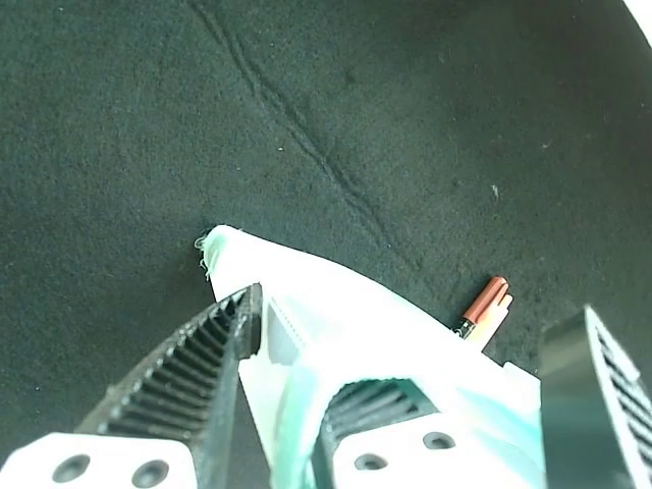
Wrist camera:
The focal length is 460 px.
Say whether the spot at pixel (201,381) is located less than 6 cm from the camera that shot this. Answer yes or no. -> No.
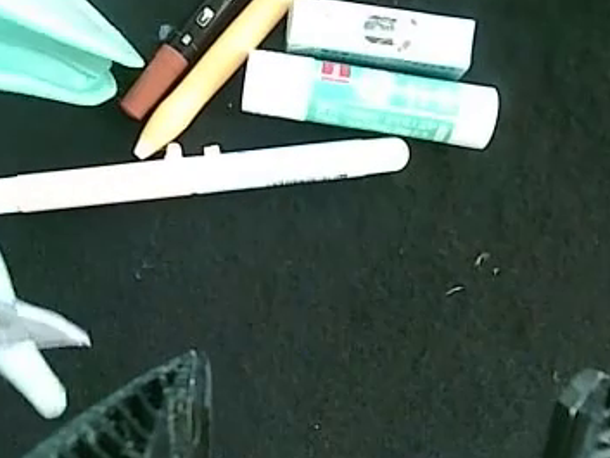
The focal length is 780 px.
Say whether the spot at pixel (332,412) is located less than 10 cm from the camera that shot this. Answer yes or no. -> No.
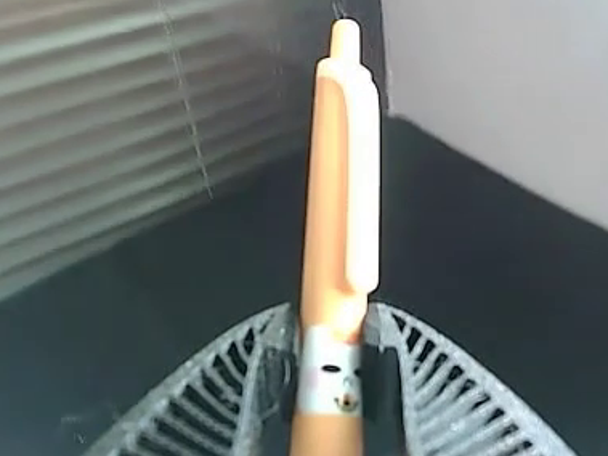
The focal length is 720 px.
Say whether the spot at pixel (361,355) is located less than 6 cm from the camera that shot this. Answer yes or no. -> No.
